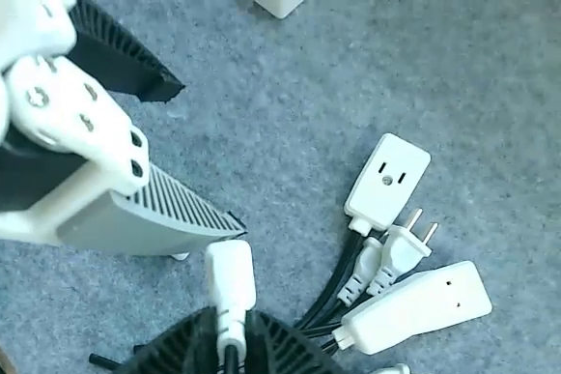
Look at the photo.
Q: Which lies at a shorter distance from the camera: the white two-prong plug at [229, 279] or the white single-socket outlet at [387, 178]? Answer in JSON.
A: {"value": "white two-prong plug"}
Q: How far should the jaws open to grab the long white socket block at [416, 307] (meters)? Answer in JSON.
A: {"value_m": 0.024}
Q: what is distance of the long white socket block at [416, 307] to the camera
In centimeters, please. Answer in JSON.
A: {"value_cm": 19.5}
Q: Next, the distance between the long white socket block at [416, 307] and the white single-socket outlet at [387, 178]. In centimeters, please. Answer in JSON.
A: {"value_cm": 7.6}
